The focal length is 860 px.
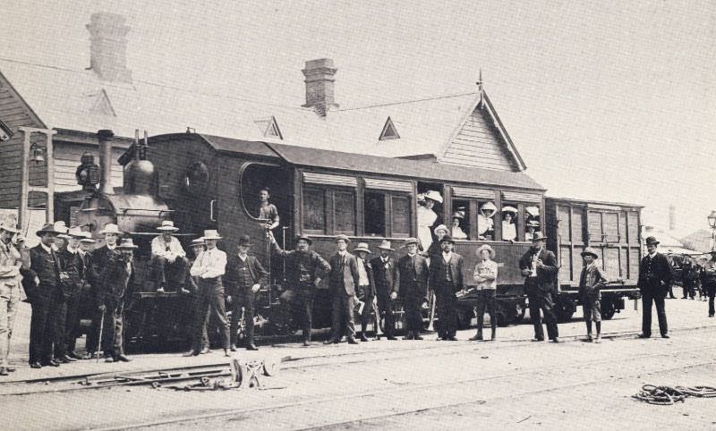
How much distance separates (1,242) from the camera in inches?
403

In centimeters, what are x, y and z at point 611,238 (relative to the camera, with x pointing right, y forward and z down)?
(683, 2303, 61)

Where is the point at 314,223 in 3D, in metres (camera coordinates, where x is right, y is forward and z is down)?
(-0.73, 14.36, 0.14)

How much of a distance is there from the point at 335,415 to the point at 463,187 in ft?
33.4

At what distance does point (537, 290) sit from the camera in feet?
47.6

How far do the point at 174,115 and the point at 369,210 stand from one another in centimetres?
1243

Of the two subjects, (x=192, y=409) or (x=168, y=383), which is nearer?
(x=192, y=409)

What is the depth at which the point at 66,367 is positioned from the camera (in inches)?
434

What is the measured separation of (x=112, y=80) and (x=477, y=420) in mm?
21971

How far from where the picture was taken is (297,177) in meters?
14.0

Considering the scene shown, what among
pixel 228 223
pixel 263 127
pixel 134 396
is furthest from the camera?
pixel 263 127

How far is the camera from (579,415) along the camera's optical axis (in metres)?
7.73

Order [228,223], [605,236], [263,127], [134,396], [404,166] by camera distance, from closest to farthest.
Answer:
1. [134,396]
2. [228,223]
3. [404,166]
4. [605,236]
5. [263,127]

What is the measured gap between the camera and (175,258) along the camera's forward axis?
12.6 metres

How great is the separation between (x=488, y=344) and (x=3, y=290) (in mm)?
7569

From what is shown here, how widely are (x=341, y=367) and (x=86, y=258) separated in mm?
3950

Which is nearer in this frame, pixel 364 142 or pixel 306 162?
pixel 306 162

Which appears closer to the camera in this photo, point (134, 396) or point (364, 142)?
point (134, 396)

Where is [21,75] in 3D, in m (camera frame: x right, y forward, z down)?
(-8.93, 22.75, -3.72)

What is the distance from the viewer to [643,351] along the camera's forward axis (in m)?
12.9

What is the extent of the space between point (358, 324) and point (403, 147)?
50.0 feet

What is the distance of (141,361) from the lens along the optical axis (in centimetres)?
1159

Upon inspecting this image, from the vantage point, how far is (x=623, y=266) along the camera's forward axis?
23.2 meters
